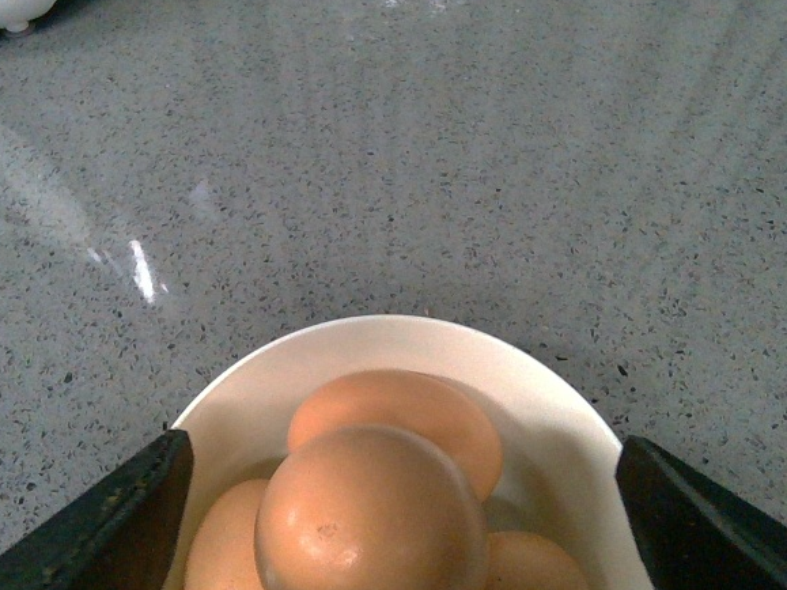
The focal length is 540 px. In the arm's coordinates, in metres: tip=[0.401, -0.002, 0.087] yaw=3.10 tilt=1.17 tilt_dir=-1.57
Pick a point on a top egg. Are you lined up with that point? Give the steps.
Top egg: pixel (369, 541)
Going straight down, the gripper lands at: (395, 450)
Offset right in the picture ≈ -0.004 m
Offset up in the picture ≈ -0.019 m
Picture right, in the arm's axes = (cos(yaw), sin(yaw)) = (cos(3.10), sin(3.10)) = (-0.999, 0.042)
Picture up, in the arm's axes = (-sin(yaw), cos(yaw)) = (-0.042, -0.999)
Move = offset right × picture right + offset up × picture up = -0.004 × (-0.999, 0.042) + (-0.019) × (-0.042, -0.999) = (0.005, 0.019) m
Target = tip + move = (0.401, -0.002) + (0.005, 0.019) = (0.406, 0.017) m
Length of the move = √(0.005² + 0.019²) = 0.01965 m
Lined up (within 0.02 m)? 0.01965 < 0.02, so yes
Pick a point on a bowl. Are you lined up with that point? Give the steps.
Bowl: pixel (545, 428)
Going straight down, the gripper lands at: (395, 450)
Offset right in the picture ≈ 0.038 m
Offset up in the picture ≈ 0.019 m
Picture right, in the arm's axes = (cos(yaw), sin(yaw)) = (cos(3.10), sin(3.10)) = (-0.999, 0.042)
Picture up, in the arm's axes = (-sin(yaw), cos(yaw)) = (-0.042, -0.999)
Move = offset right × picture right + offset up × picture up = 0.038 × (-0.999, 0.042) + 0.019 × (-0.042, -0.999) = (-0.039, -0.017) m
Target = tip + move = (0.401, -0.002) + (-0.039, -0.017) = (0.362, -0.019) m
Length of the move = √((-0.039)² + (-0.017)²) = 0.043 m
Lined up (within 0.02 m)? 0.043 ≥ 0.02, so no
